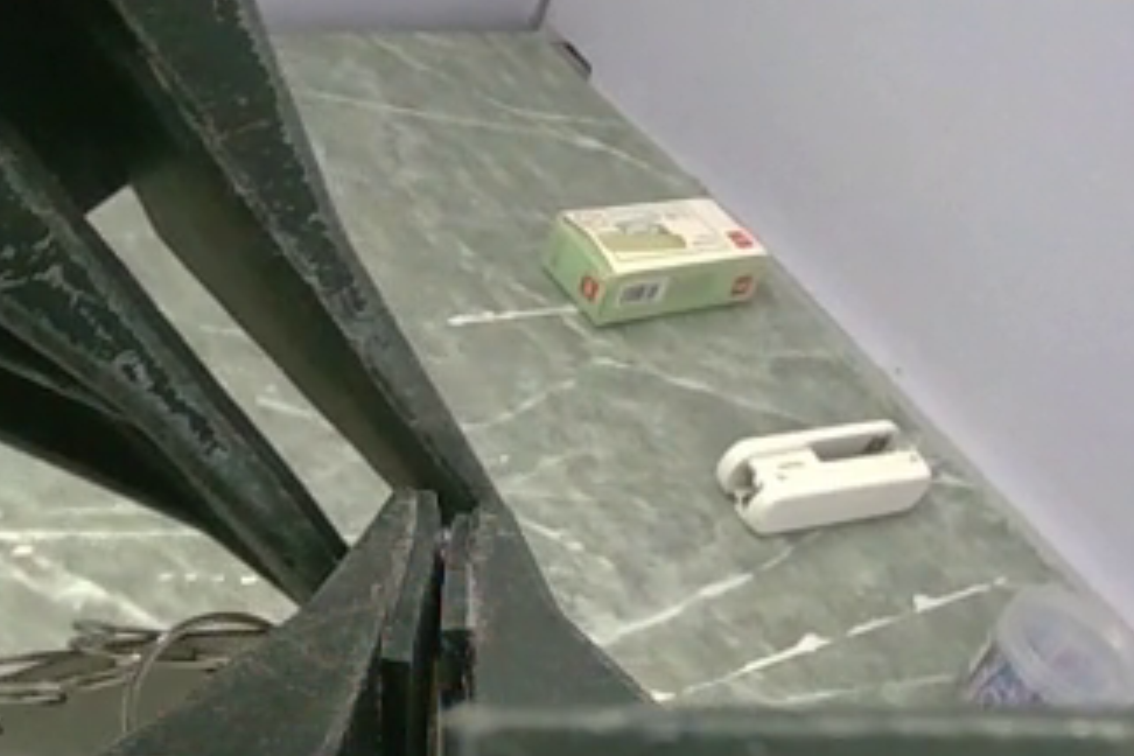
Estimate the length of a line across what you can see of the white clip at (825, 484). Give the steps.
Physical size ≈ 4.5 cm
Endpoints: (816, 428), (832, 524)
Apparent size = √((832 - 816)² + (524 - 428)²) = 97 px
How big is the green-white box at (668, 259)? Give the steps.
Physical size ≈ 12.0 cm
Endpoints: (547, 272), (763, 250)
Apparent size = √((763 - 547)² + (272 - 250)²) = 217 px
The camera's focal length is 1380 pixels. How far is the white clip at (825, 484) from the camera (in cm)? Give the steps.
Distance from the camera = focal length · physical size / apparent size = 1380 · 4.5 / 97 = 64.0 cm
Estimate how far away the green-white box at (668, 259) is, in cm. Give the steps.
Distance from the camera = focal length · physical size / apparent size = 1380 · 12.0 / 217 = 76.3 cm
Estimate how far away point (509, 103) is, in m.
0.875
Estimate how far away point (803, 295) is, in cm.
79.4
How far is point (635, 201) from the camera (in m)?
0.825
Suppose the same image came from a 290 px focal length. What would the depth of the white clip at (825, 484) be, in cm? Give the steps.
Distance from the camera = focal length · physical size / apparent size = 290 · 4.5 / 97 = 13.5 cm
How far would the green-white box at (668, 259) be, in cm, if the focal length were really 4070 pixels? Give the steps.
Distance from the camera = focal length · physical size / apparent size = 4070 · 12.0 / 217 = 225.1 cm
